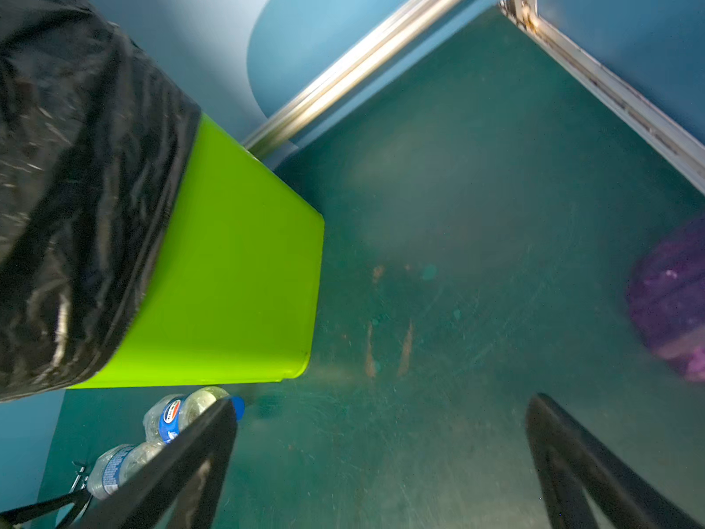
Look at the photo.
Query: Report the depth value at the point at (99,310). Report lengths in centimetres.
Result: About 20.5 cm
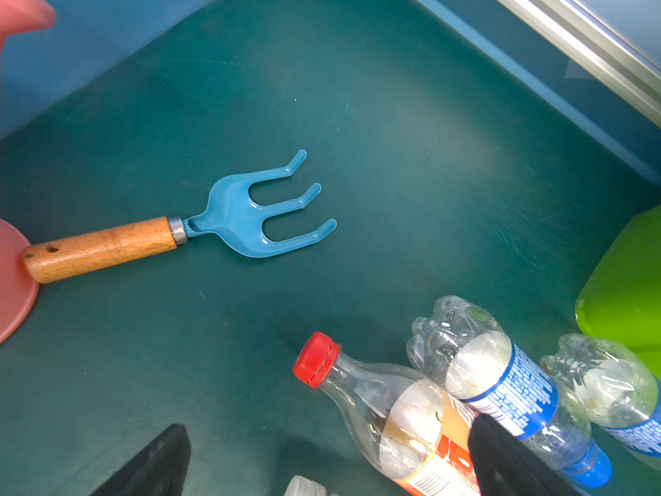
Query: Report the depth value at the blue hand rake located at (251,210). Report lengths in centimetres.
Result: About 22.0 cm
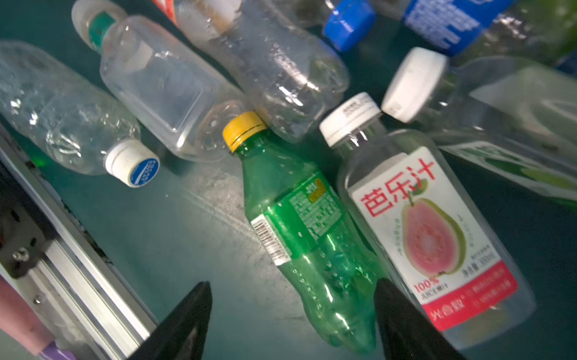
Query: Report the depth value at the green bottle located at (310,230). Report lengths in centimetres.
Result: About 13.1 cm
